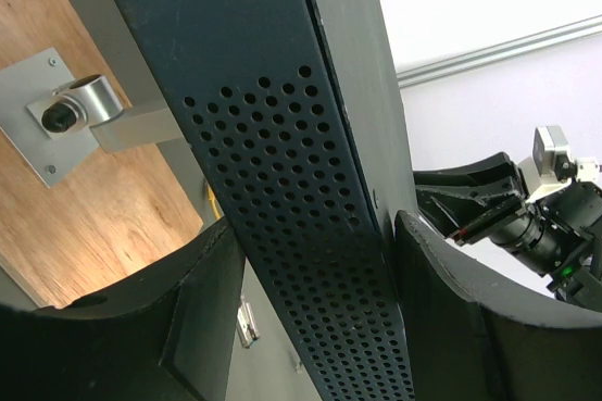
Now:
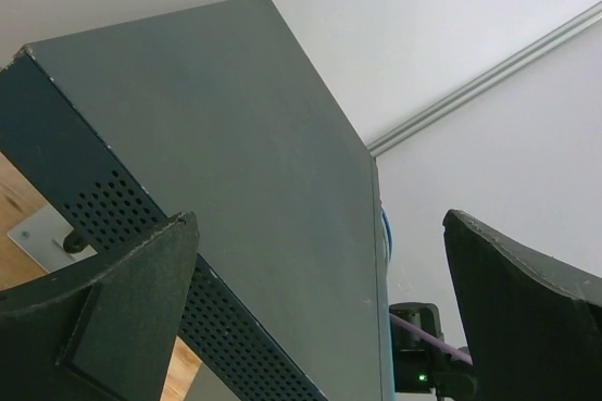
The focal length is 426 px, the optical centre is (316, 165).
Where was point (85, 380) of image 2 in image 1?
on the gripper
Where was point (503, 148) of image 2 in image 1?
[504, 124]
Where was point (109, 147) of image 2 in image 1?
[318, 23]
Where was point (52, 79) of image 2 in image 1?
out of view
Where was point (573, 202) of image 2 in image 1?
hidden
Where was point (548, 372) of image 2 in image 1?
on the gripper
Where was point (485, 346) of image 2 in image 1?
on the gripper
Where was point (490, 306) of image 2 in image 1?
on the gripper
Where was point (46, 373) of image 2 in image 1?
on the gripper
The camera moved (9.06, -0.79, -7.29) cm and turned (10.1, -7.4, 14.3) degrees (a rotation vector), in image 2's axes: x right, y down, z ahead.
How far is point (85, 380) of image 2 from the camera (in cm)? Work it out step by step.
In image 1: it moves with the camera, so can't triangulate
Depth by eye: about 8.0 cm
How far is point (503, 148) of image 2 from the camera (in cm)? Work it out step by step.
In image 1: (504, 124)
Lens distortion: small
With the camera's turn undone = (504, 124) rotated by (-10.1, 7.4, -14.3) degrees = (563, 144)
Shift in x = 563 - 503 = 60 px
Pixels from centre = 563 - 316 = 247 px
Depth = (focal length * move right - pixels from centre * move ahead) / shift = (426 * 9.06 - 247 * (-7.29)) / 60 = (3859.56 - (-1800.63)) / 60 = 5660.19 / 60 = 94.3 cm
